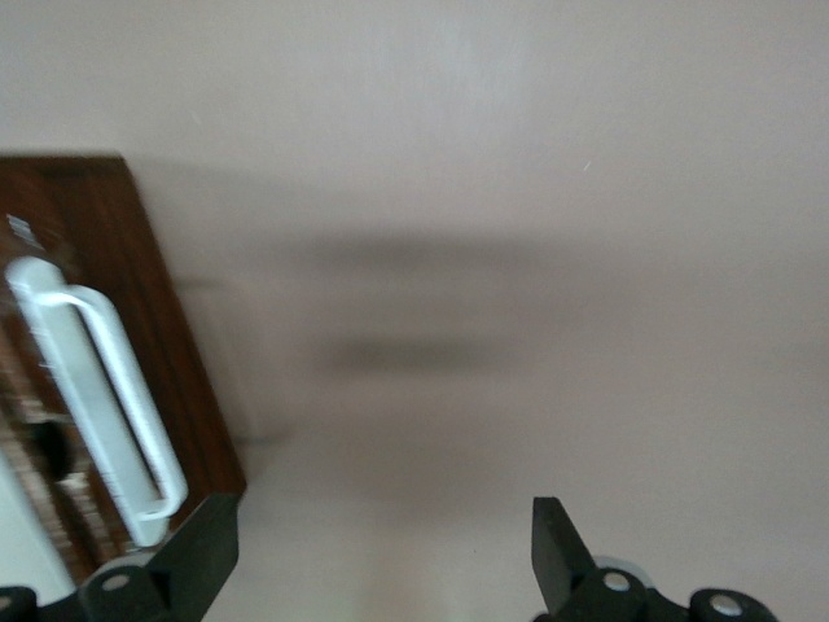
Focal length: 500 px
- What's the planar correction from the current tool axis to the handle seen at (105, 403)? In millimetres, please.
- Left 203 mm, down 37 mm
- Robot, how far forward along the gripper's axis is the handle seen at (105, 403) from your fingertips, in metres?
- ~0.180 m
